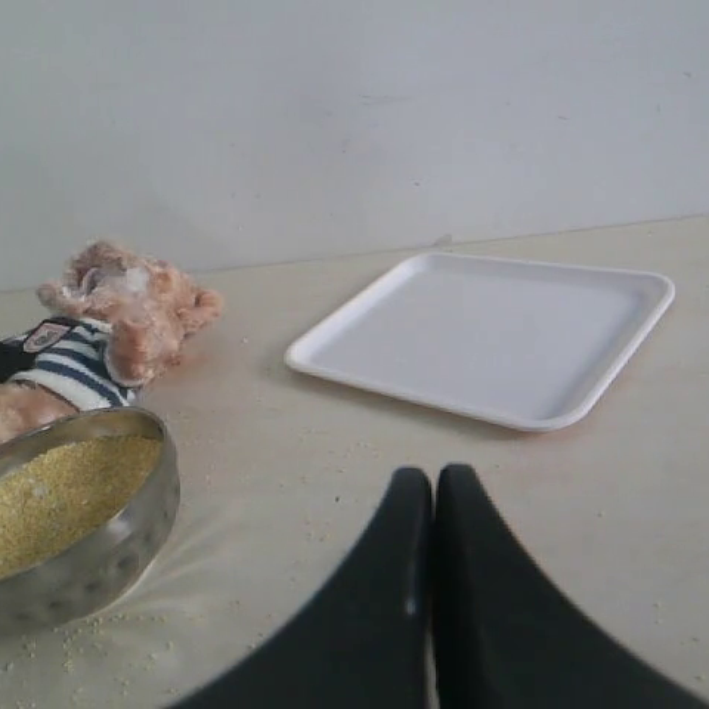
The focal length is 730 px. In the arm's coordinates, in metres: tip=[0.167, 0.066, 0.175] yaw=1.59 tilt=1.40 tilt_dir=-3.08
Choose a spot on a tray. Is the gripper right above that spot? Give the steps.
Tray: at (510, 343)
Spot straight below the gripper: below the picture
Offset right in the picture: about 0.009 m
Offset up in the picture: about 0.361 m
Picture right, in the arm's axes = (cos(yaw), sin(yaw)) = (cos(1.59), sin(1.59)) = (-0.019, 1.000)
Picture up, in the arm's axes = (-sin(yaw), cos(yaw)) = (-1.000, -0.019)
Move = offset right * picture right + offset up * picture up = 0.009 * (-0.019, 1.000) + 0.361 * (-1.000, -0.019) = (-0.361, 0.002) m
Goal = tip + move = (0.167, 0.066) + (-0.361, 0.002) = (-0.194, 0.068) m
Length of the move = sqrt((-0.361)^2 + 0.002^2) = 0.361 m
Lined up (within 0.02 m)? 0.361 >= 0.02, so no
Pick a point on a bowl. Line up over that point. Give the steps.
Bowl: at (77, 582)
Spot straight below the gripper: below the picture
Offset right in the picture: about -0.213 m
Offset up in the picture: about 0.155 m
Picture right, in the arm's axes = (cos(yaw), sin(yaw)) = (cos(1.59), sin(1.59)) = (-0.019, 1.000)
Picture up, in the arm's axes = (-sin(yaw), cos(yaw)) = (-1.000, -0.019)
Move = offset right * picture right + offset up * picture up = -0.213 * (-0.019, 1.000) + 0.155 * (-1.000, -0.019) = (-0.151, -0.216) m
Goal = tip + move = (0.167, 0.066) + (-0.151, -0.216) = (0.016, -0.150) m
Length of the move = sqrt((-0.151)^2 + (-0.216)^2) = 0.264 m
Lined up before moving (within 0.02 m)? 0.264 >= 0.02, so no
